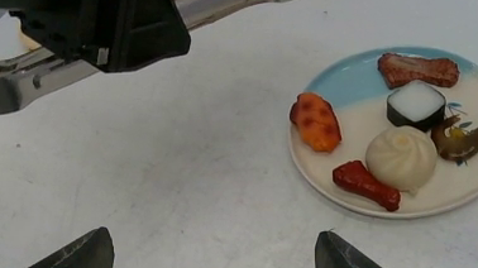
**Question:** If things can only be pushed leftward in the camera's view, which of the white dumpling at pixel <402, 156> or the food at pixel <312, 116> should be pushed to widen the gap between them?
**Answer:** the food

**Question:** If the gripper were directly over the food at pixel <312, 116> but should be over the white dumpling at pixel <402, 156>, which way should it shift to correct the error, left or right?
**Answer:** right

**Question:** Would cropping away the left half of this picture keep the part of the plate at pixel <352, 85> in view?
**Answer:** yes

